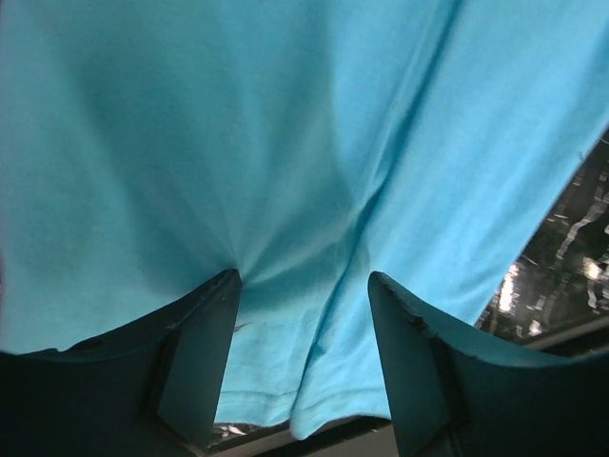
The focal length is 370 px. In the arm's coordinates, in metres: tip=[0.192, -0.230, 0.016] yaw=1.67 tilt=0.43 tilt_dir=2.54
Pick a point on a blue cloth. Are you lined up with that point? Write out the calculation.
Blue cloth: pixel (303, 145)
Going straight down, the gripper lands at: (296, 269)
Error right in the picture ≈ 0.002 m
Error up in the picture ≈ 0.052 m
Picture right, in the arm's axes = (cos(yaw), sin(yaw)) = (cos(1.67), sin(1.67)) = (-0.099, 0.995)
Picture up, in the arm's axes = (-sin(yaw), cos(yaw)) = (-0.995, -0.099)
Move = error right × picture right + error up × picture up = 0.002 × (-0.099, 0.995) + 0.052 × (-0.995, -0.099) = (-0.052, -0.003) m
New position = tip + move = (0.192, -0.230) + (-0.052, -0.003) = (0.140, -0.233) m
Length of the move = √((-0.052)² + (-0.003)²) = 0.052 m
Lined up (within 0.02 m)? 0.052 ≥ 0.02, so no
